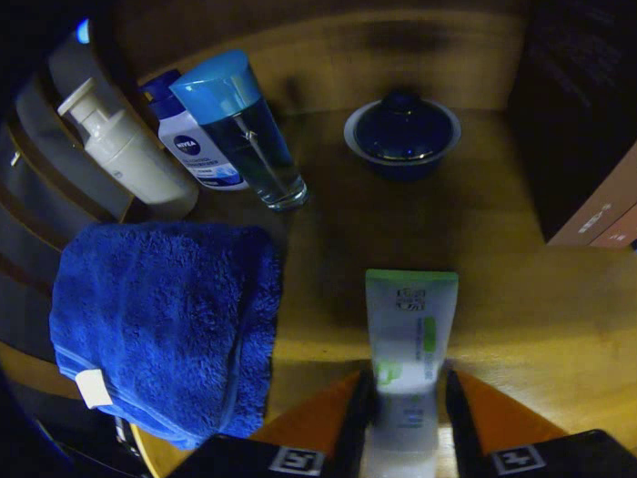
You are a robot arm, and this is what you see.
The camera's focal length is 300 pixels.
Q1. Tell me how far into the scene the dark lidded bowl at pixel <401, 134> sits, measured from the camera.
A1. 6.5 in

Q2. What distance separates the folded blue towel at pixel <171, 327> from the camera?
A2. 5.4 in

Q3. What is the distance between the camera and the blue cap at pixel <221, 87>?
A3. 4.7 in

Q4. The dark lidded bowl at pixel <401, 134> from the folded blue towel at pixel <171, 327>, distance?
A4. 7.0 in

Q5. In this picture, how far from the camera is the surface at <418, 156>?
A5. 6.4 in

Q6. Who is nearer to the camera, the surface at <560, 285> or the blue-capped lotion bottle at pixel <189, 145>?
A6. the surface at <560, 285>

